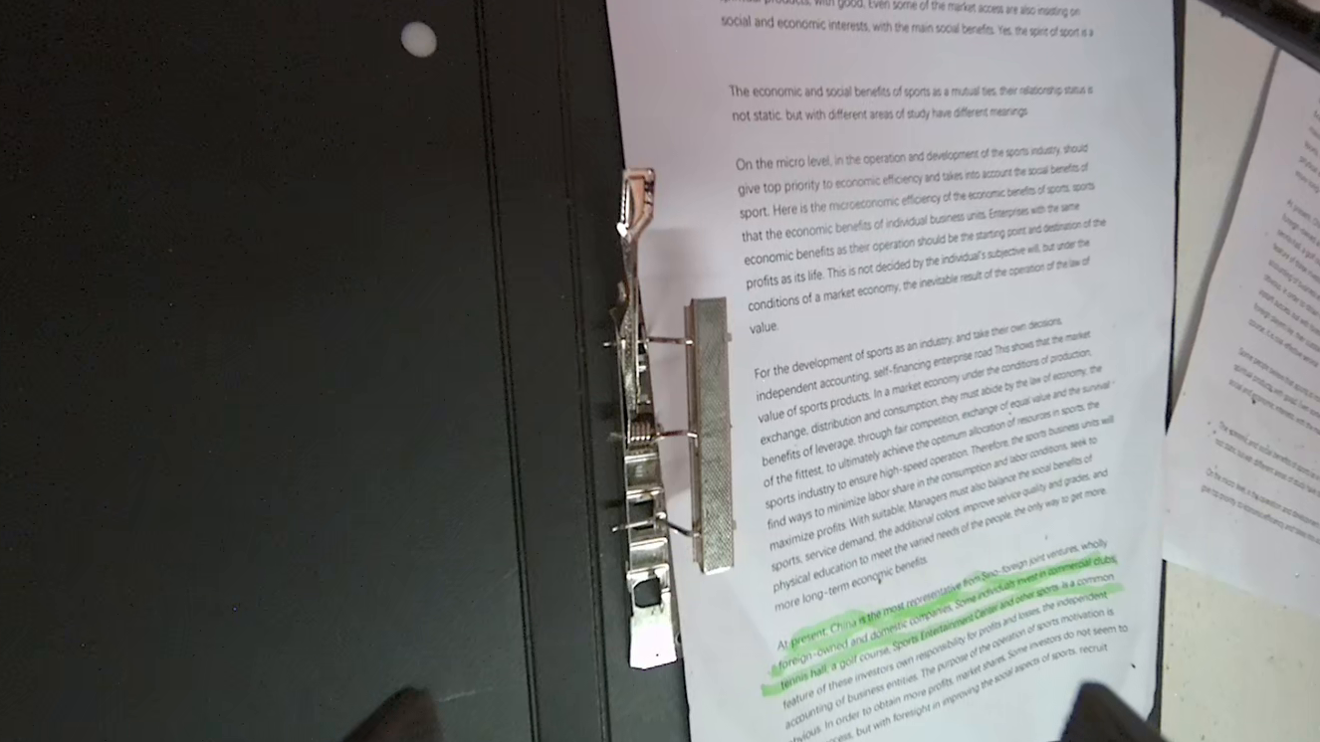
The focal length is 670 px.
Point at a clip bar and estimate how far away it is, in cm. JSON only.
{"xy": [710, 435], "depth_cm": 17.6}
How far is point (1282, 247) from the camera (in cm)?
28.9
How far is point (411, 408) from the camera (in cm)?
17.3
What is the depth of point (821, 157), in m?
0.21
